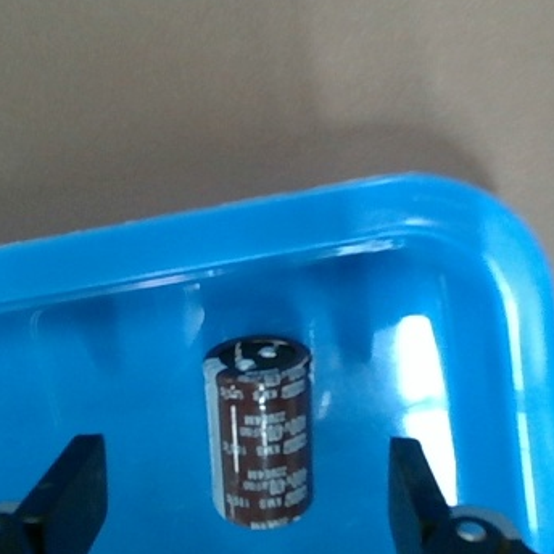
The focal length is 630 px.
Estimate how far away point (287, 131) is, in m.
0.175
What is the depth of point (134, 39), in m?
0.171
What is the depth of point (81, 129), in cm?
17.8
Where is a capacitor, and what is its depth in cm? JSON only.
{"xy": [261, 434], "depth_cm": 16.3}
